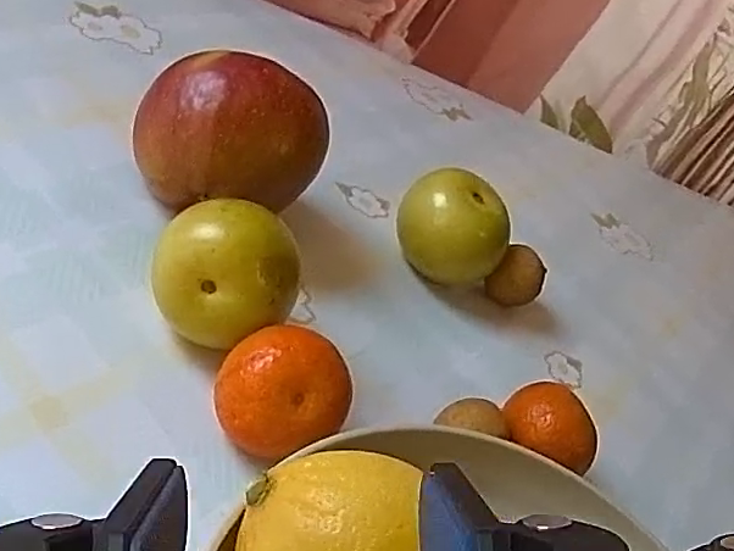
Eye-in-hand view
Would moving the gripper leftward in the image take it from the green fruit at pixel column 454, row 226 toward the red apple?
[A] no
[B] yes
B
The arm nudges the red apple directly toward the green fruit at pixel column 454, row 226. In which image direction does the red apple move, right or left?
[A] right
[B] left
A
